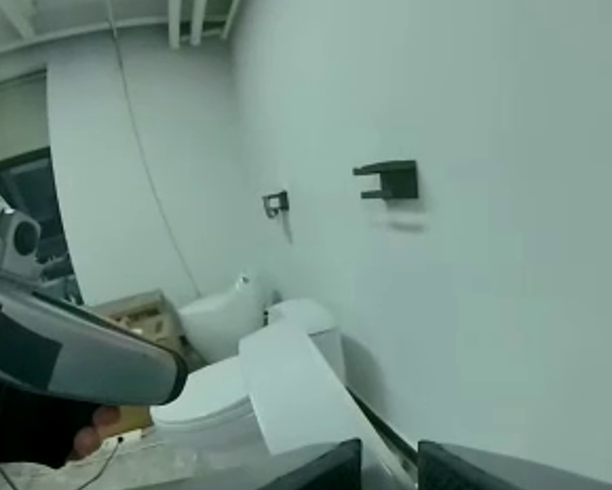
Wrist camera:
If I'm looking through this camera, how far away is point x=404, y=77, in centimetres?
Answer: 76 cm
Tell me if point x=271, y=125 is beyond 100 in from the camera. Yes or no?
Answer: no
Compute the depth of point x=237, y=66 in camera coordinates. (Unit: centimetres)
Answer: 266 cm
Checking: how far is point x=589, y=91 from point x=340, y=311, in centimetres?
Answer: 124 cm
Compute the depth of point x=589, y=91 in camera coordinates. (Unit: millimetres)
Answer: 347 mm
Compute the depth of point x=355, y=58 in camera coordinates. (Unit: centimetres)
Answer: 96 cm
